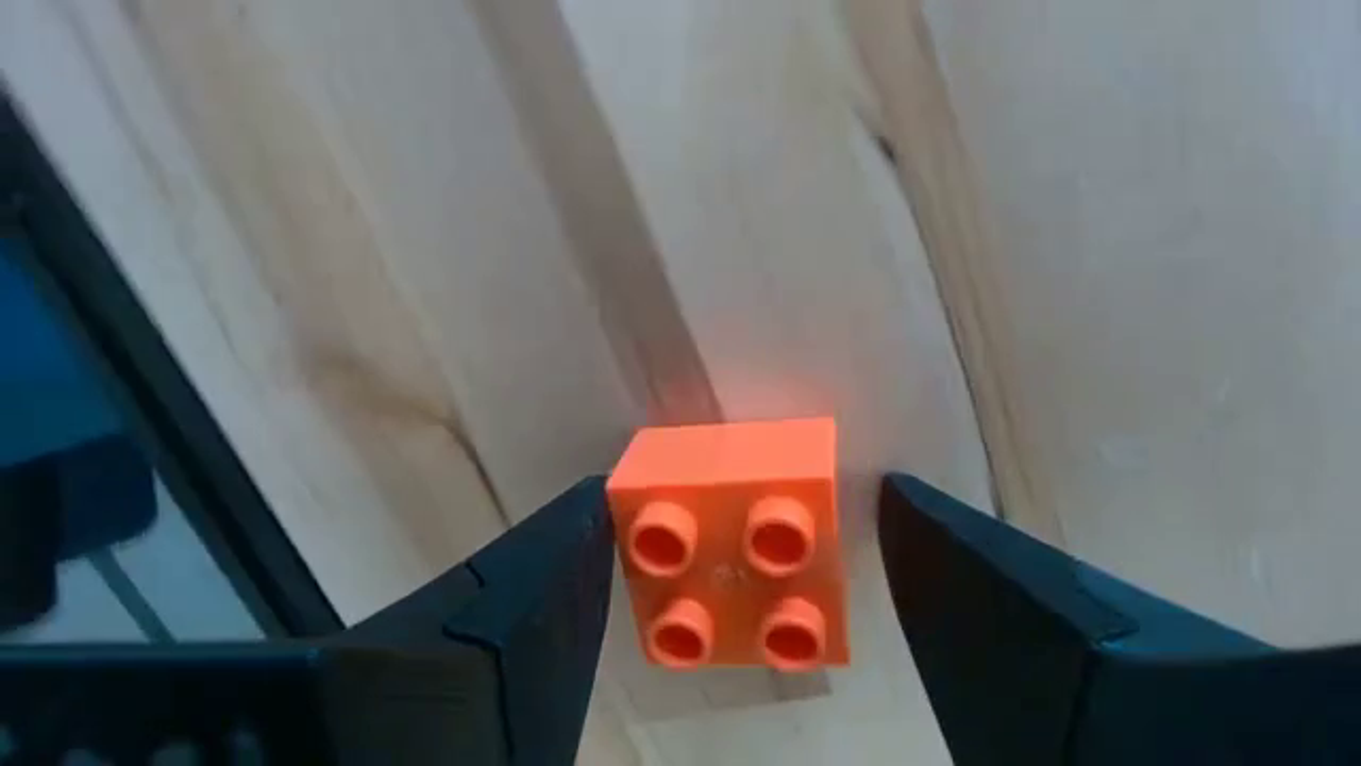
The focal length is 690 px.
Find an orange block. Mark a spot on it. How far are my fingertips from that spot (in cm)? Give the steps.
Where the fingertips would meet: pixel (762, 503), depth ~ 10.9 cm
Orange block: pixel (719, 490), depth ~ 9.1 cm
Ahead = object depth - fingertip depth = 9.1 - 10.9 = -1.8 cm
Right of the fingertips ~ -0.7 cm
Down from the fingertips ~ -0.5 cm
Straight-line distance = sqrt(ahead**2 + right**2 + down**2) = sqrt((-1.8)**2 + (-0.7)**2 + (-0.5)**2) = 2.0 cm
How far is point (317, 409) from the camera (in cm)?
12.0
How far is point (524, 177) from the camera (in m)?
0.10
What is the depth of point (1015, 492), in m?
0.10
